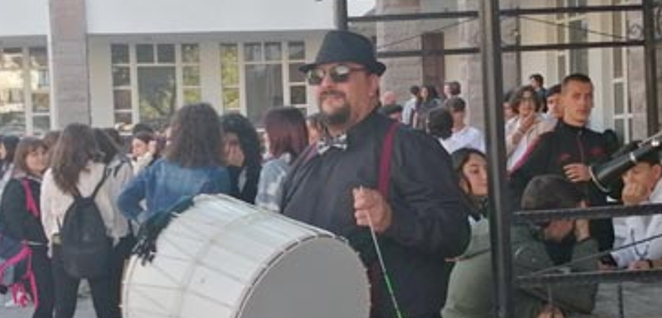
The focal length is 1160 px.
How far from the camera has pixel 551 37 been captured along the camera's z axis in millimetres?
17252

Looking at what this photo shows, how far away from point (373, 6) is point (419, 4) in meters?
6.32

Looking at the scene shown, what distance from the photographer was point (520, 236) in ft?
15.4

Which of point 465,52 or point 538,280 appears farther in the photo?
point 465,52

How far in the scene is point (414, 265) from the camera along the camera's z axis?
3.74 m

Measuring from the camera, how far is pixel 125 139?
15.2m

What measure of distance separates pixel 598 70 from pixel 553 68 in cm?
254

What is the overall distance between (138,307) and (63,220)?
4112 millimetres

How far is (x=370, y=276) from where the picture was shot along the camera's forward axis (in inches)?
145

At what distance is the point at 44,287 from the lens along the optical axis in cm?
816

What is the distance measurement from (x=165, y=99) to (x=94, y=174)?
27.4m

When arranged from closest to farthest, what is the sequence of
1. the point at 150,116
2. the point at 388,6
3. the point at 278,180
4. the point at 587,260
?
the point at 587,260, the point at 278,180, the point at 388,6, the point at 150,116

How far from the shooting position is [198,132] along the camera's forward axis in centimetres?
667

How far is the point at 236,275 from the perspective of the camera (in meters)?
3.30

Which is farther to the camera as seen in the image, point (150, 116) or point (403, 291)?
point (150, 116)

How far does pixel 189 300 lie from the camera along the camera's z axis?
3409 mm

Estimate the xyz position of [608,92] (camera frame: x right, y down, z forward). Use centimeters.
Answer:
(389, -94, 1635)

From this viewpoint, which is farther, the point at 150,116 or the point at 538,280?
the point at 150,116

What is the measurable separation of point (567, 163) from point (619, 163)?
2708 mm

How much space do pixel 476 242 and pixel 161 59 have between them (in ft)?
100

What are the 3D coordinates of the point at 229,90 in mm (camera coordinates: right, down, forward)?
(-3045, -2054, 35070)

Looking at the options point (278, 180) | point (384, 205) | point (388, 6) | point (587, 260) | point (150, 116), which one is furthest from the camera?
point (150, 116)

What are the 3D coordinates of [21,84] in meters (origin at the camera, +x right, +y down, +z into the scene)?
(-9.08, -2.16, 34.30)
